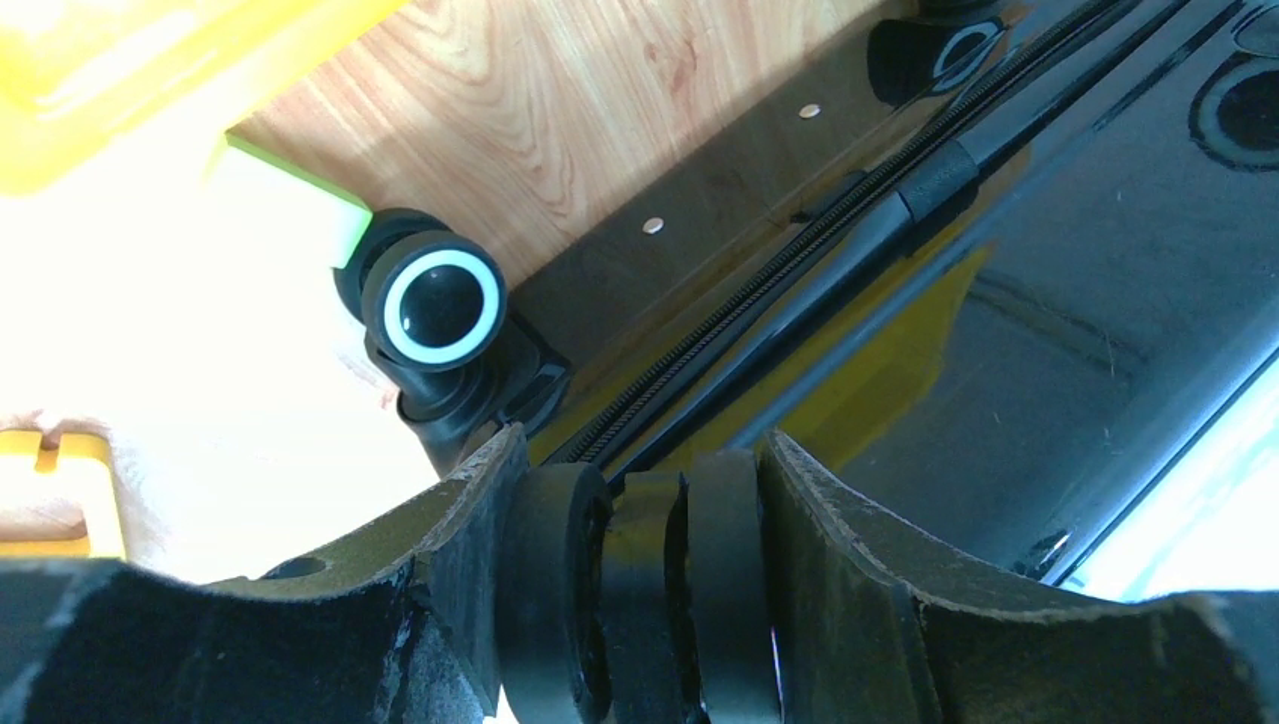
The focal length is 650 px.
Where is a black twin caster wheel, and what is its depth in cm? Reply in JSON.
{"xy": [477, 373], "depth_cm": 25.5}
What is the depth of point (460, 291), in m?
0.235
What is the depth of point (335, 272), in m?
0.255
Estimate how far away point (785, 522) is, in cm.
11.4
